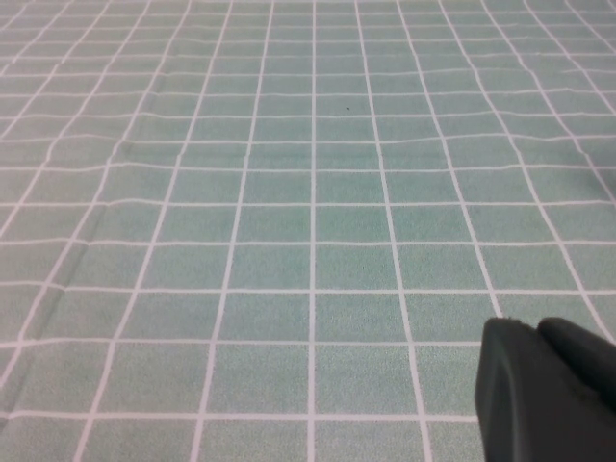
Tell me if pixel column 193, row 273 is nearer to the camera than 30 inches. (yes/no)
yes
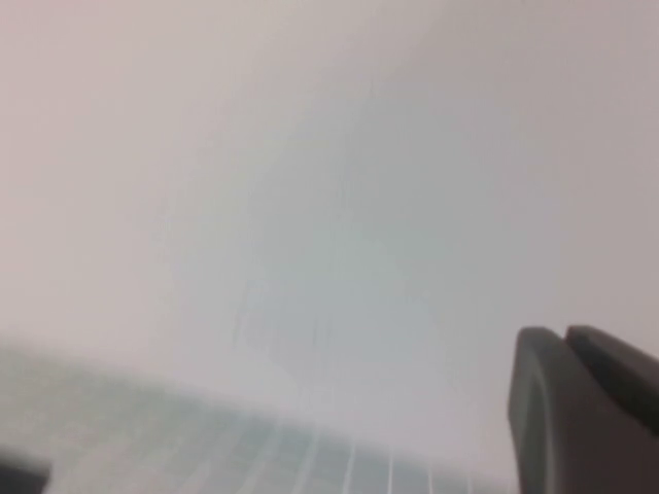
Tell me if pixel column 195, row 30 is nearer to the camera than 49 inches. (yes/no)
yes
